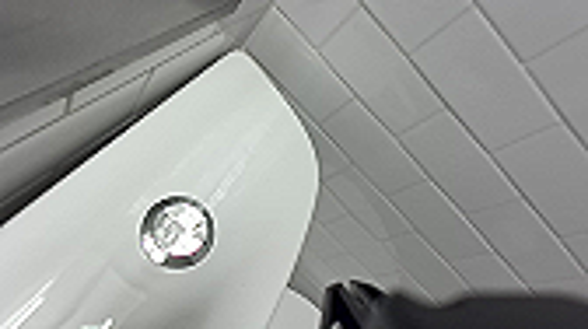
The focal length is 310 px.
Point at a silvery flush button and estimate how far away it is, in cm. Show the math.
Pixel: (180, 225)
Edges: (141, 232), (211, 232)
Size in the image = 211 - 141 = 70 px
True size ≈ 5.3 cm
Distance = focal length × true size / size in the image = 310 × 5.3 / 70 = 23.5 cm
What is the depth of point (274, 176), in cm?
32.3
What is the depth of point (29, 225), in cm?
19.7
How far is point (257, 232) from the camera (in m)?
0.29
